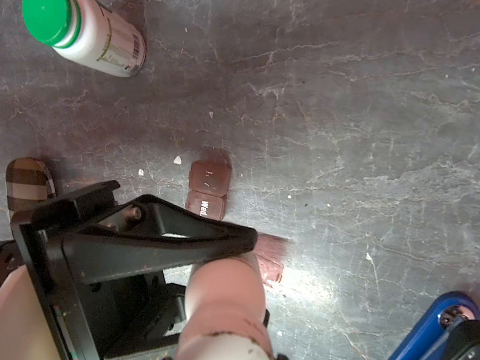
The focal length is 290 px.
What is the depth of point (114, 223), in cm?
14.2
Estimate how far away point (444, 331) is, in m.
0.266
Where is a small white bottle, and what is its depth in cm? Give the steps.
Location: (67, 20)
Edges: (64, 57), (99, 4)
Size in the image = √((99 − 64)² + (57 − 4)²) = 64 px
Physical size ≈ 4.8 cm
Distance from the camera = focal length × physical size / size in the image = 290 × 4.8 / 64 = 21.8 cm
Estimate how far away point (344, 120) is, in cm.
26.8
